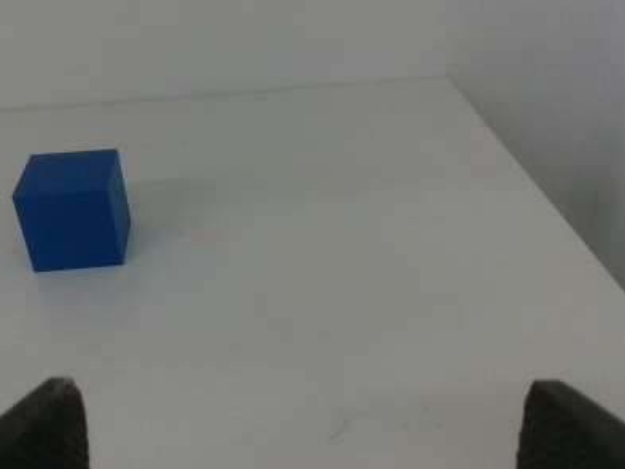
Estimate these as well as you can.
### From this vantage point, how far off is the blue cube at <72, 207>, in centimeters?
Depth: 38.2 cm.

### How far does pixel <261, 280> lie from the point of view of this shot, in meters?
It's roughly 0.394 m from the lens.

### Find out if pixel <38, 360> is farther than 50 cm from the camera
No

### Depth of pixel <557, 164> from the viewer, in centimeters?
Roughly 71.6 cm from the viewpoint.

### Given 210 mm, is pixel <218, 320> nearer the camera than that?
No

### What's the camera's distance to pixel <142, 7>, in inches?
Looks like 22.8 in.

